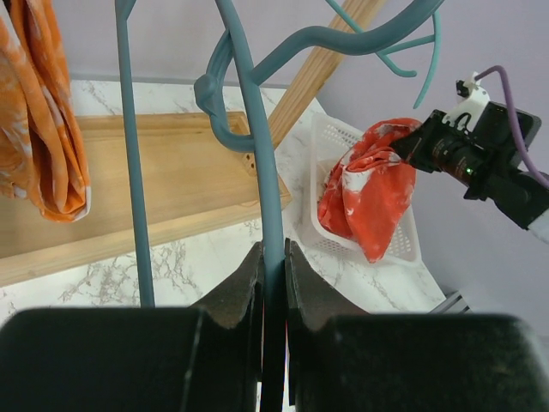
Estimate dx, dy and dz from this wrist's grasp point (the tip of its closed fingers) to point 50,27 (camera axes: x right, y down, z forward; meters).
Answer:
(-0.148, -0.136, 0.067)

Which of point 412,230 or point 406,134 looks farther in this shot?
point 412,230

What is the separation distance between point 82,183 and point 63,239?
0.750 ft

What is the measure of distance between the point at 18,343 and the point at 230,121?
0.727m

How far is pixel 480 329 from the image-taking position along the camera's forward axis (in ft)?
0.110

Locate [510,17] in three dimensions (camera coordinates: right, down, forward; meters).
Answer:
(0.468, -0.384, 0.673)

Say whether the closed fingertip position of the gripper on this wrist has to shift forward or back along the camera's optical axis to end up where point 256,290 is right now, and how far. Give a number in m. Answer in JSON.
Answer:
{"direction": "back", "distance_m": 0.051}

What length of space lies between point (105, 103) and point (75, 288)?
372 millimetres

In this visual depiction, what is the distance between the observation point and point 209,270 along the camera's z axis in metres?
0.569

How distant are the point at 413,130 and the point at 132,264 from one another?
524mm

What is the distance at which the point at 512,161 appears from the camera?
0.443 m

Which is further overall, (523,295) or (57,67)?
(523,295)

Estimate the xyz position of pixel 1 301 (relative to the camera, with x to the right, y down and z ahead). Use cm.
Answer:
(-34.8, 11.8, 41.6)

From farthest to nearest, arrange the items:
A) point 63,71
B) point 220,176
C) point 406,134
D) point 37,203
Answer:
point 220,176 > point 406,134 > point 37,203 > point 63,71

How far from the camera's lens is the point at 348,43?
0.371 ft

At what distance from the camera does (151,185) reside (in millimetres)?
595

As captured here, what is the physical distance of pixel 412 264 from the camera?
2.223ft

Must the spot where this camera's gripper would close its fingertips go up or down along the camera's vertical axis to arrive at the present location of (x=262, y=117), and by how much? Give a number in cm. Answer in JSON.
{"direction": "up", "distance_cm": 5.5}

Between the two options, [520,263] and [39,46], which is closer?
[39,46]

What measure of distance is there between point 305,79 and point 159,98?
1.146ft

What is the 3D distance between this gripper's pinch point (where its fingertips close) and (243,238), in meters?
0.493

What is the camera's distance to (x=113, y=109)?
2.140ft

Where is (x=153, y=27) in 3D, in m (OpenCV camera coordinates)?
(-0.254, -0.361, 0.670)

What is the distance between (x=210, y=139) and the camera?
0.720 metres

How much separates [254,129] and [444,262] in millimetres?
873

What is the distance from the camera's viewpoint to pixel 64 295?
451 mm

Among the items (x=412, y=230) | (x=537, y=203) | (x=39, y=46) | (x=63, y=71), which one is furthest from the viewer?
(x=412, y=230)
